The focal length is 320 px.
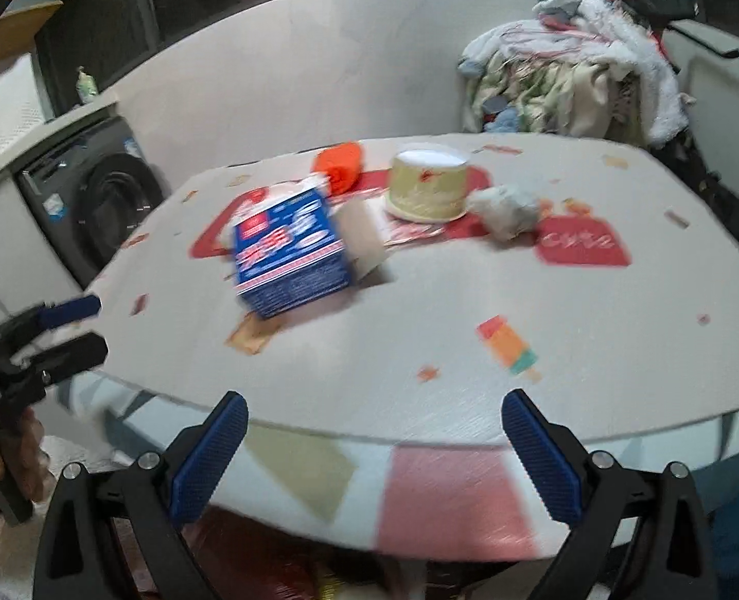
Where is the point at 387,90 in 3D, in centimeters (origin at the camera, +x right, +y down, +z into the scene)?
(6.4, -77.9, 99.2)

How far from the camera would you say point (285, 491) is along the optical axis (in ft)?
0.500

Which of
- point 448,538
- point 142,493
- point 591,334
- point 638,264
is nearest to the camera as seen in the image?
point 142,493

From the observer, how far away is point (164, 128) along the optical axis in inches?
38.12

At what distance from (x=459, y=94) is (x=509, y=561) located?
4.311 feet

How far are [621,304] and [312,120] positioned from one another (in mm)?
1187

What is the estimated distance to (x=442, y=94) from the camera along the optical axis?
1.003m

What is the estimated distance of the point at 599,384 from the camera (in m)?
0.147

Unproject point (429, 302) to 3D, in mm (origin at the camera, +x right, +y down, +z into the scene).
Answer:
(43, 2, 223)

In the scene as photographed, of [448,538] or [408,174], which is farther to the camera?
[408,174]

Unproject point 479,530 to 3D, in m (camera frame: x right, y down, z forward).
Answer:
(0.054, 0.113, 0.119)

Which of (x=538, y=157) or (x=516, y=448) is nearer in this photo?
(x=516, y=448)

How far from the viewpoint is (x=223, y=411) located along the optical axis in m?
0.092

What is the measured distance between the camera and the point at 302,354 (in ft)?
0.700

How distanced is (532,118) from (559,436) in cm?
84.5

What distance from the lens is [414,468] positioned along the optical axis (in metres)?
0.147

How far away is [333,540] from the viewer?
13.5 centimetres

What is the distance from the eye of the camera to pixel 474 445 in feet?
0.481

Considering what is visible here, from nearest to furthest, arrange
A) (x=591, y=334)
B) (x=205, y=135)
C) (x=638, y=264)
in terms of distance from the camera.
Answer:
(x=591, y=334)
(x=638, y=264)
(x=205, y=135)

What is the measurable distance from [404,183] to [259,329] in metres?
0.176

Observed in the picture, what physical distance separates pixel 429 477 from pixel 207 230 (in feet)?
1.363

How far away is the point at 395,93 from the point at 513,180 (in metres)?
0.923

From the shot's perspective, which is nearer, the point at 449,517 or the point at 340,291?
the point at 449,517
